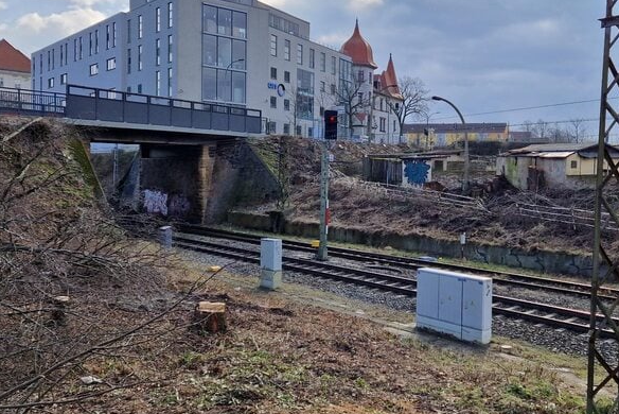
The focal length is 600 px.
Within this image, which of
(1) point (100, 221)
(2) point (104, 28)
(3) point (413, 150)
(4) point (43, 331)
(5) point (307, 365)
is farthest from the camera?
(2) point (104, 28)

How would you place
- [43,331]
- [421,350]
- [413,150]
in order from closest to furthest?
[43,331] → [421,350] → [413,150]

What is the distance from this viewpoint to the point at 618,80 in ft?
23.5

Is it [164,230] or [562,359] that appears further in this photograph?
[164,230]

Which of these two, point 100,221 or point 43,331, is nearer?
point 43,331

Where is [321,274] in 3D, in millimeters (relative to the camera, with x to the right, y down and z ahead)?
(437, 2222, 20037)

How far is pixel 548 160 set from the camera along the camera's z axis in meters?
31.4

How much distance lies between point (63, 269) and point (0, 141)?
46.3 feet

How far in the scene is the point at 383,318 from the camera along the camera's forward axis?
1470 cm

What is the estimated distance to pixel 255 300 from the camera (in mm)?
15559

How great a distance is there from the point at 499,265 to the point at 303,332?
45.7 feet

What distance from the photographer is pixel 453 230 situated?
26510mm

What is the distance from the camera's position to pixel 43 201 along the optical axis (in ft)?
68.0

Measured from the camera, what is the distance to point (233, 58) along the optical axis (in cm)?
6019

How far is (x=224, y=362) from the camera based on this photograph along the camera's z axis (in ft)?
30.5

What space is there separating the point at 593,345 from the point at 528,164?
1048 inches

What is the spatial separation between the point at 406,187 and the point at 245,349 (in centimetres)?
2574

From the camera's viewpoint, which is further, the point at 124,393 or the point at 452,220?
the point at 452,220

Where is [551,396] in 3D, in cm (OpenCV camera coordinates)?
(369, 288, 893)

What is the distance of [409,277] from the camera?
65.0 ft

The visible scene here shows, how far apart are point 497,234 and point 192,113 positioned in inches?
702

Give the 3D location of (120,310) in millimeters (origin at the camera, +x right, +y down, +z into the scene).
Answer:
(-2889, 1588, 9638)

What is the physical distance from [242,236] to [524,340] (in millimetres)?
18943
